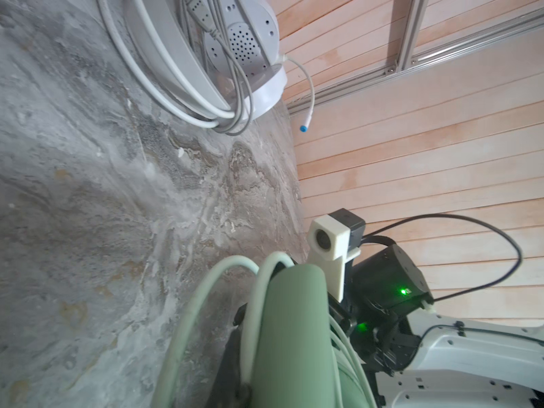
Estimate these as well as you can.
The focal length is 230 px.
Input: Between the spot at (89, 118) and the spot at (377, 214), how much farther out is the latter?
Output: about 25.8 inches
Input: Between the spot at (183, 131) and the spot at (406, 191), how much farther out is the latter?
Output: about 21.4 inches
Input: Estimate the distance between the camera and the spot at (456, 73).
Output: about 30.5 inches
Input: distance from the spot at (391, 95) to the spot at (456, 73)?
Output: about 6.8 inches
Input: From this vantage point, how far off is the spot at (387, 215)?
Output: about 31.0 inches
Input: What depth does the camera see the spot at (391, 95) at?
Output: about 32.4 inches
